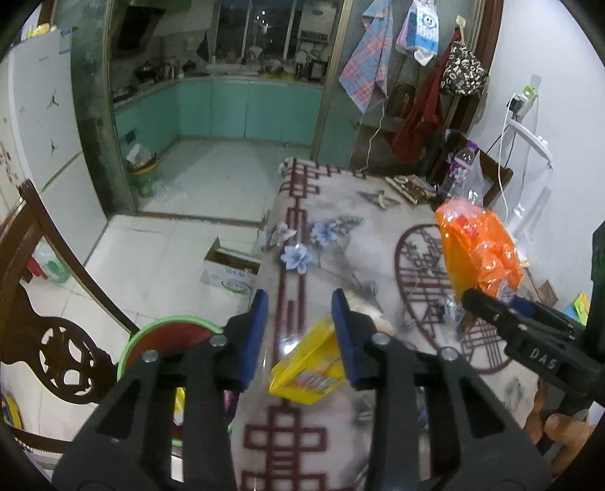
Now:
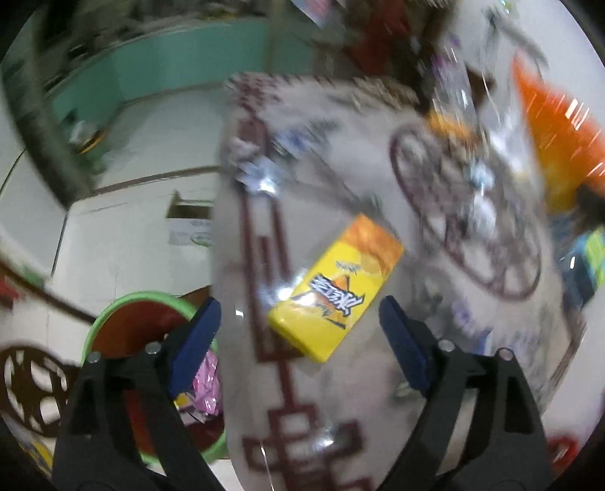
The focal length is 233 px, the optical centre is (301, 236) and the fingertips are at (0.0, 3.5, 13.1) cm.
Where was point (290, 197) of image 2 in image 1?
[312, 277]
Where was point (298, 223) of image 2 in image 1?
[315, 296]
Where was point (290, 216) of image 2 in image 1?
[310, 290]
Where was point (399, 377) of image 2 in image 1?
[363, 408]
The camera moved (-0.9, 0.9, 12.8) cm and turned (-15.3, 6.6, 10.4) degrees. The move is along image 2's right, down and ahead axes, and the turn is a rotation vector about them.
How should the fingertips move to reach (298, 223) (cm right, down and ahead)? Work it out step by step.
Match in image 1: (315, 296)
Lens distortion: small
Without the rotation = (315, 296) rotated by (15.3, -6.6, -10.4) degrees = (293, 232)
Shift in y = 232 - 223 = 9 px, too small to triangulate
Depth: about 25.6 cm
Right of the camera = (x - centre x) * depth / focal length = (298 - 301) * 25.6 / 233 = -0.3 cm
Down from the camera = (y - centre y) * depth / focal length = (223 - 236) * 25.6 / 233 = -1.4 cm
Offset = (right, down, depth) - fingertips = (-0.3, -1.4, 25.6) - (0.0, 3.5, 13.1) = (-0.3, -4.9, 12.5) cm
If I closed now, would that point be between the fingertips? no
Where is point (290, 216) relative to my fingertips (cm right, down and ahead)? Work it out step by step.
Match in image 1: (310, 290)
Lens distortion: too large to triangulate
Depth: about 25.9 cm
Right of the camera = (x - centre x) * depth / focal length = (290 - 301) * 25.9 / 233 = -1.2 cm
Down from the camera = (y - centre y) * depth / focal length = (216 - 236) * 25.9 / 233 = -2.2 cm
Offset = (right, down, depth) - fingertips = (-1.2, -2.2, 25.9) - (0.0, 3.5, 13.1) = (-1.2, -5.7, 12.8) cm
If I closed now, would that point be between the fingertips? no
